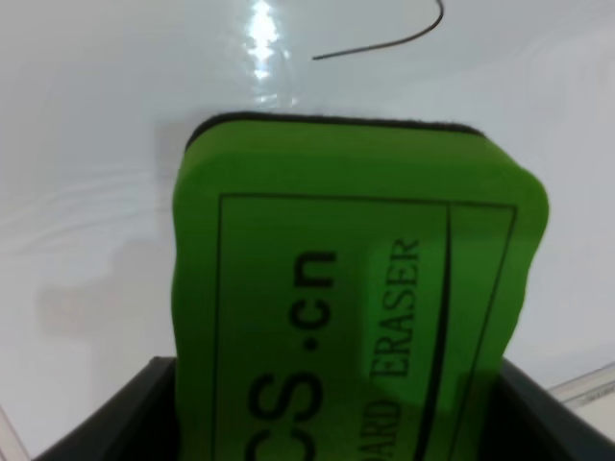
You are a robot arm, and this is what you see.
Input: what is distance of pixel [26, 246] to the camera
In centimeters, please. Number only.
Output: 26.6
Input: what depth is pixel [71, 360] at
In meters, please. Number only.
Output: 0.283
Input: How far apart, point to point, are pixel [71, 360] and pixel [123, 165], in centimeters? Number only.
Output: 9.9
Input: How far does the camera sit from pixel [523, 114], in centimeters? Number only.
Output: 27.3
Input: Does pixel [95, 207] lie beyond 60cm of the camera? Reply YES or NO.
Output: NO
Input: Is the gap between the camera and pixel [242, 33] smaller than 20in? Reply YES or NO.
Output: YES
